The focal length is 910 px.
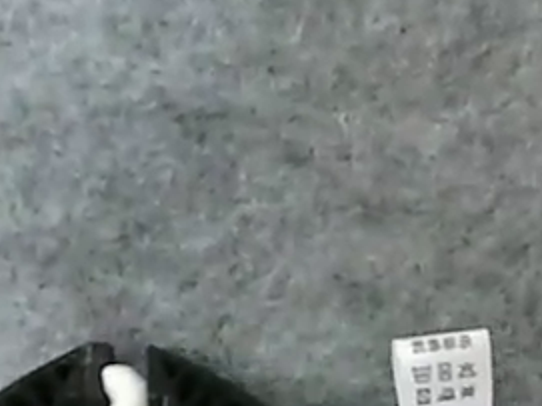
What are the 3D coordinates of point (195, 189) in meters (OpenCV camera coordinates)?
(-0.010, -0.002, 0.124)

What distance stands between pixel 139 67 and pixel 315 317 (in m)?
0.04

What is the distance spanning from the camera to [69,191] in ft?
0.40

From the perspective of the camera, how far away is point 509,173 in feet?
0.43

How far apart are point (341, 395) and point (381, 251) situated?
0.02 metres

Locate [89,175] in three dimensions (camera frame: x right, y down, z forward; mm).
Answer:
(-24, -4, 121)

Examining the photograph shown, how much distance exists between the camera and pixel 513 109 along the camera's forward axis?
0.13m

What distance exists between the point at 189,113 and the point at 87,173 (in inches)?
0.63

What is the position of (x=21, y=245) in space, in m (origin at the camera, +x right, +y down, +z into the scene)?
(-0.034, 0.006, 0.122)

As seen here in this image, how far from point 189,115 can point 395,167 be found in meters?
0.03

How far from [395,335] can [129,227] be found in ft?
0.14

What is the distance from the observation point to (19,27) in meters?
0.12

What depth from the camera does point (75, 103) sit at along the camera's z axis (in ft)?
0.39

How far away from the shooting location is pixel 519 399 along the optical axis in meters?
0.14

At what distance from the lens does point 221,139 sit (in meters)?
0.12

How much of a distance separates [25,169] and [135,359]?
0.103 ft

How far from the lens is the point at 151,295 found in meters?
0.13

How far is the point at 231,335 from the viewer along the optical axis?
0.13m
